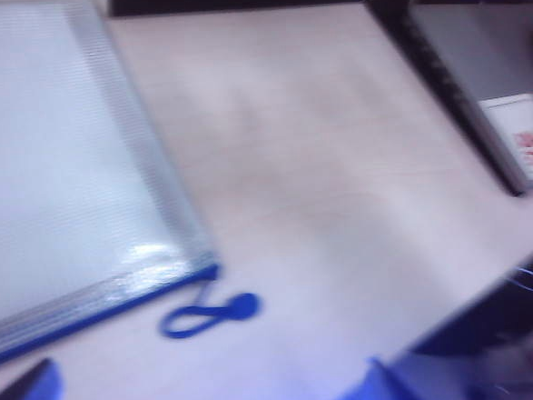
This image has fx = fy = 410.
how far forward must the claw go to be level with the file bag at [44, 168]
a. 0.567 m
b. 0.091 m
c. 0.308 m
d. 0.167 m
d
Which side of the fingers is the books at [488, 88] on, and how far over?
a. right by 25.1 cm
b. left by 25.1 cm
a
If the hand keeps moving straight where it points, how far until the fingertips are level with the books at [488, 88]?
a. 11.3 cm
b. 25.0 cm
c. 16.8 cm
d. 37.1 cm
d
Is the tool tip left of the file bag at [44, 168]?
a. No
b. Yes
a
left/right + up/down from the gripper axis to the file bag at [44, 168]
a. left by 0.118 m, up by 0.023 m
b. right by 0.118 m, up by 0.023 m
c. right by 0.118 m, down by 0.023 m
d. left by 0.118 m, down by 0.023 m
d
